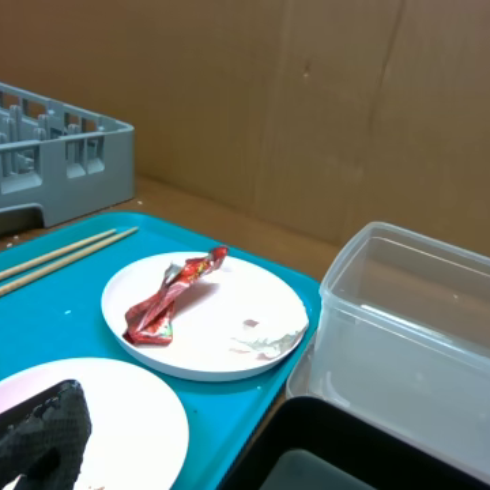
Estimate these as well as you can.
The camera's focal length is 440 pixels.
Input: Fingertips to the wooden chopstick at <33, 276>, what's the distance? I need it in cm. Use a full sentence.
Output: The wooden chopstick at <33, 276> is located 40.4cm from the end effector's fingertips.
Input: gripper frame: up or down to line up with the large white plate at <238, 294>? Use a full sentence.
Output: In gripper coordinates, pointing straight at the large white plate at <238, 294> requires the gripper to move down.
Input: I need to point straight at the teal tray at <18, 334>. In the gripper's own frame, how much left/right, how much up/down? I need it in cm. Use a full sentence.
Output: The sideways and vertical offset from the gripper's axis to the teal tray at <18, 334> is 22.4cm left and 14.0cm down.
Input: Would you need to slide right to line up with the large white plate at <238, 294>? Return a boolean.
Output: False
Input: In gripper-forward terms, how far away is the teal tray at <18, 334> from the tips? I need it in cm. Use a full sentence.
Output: Along the tool axis, the teal tray at <18, 334> sits beyond the tool tip by 21.4cm.
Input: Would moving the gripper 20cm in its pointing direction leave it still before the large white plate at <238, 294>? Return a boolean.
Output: True
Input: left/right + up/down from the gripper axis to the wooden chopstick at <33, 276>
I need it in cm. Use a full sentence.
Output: The alignment correction needed for the wooden chopstick at <33, 276> in the gripper's own frame is 25.1cm left and 13.0cm down.
